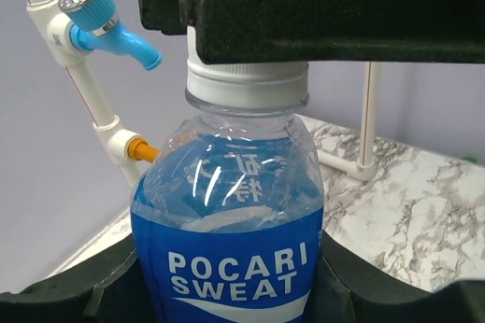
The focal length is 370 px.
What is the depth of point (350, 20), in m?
0.077
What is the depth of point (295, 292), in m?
0.098
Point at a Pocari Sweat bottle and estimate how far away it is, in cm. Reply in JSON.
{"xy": [227, 203], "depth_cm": 8.7}
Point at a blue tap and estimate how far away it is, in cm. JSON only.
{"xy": [96, 28], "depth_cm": 30.5}
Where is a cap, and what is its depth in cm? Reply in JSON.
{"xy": [273, 86], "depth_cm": 8.6}
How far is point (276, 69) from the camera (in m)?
0.085
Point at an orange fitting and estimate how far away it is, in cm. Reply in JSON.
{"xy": [138, 148], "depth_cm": 45.5}
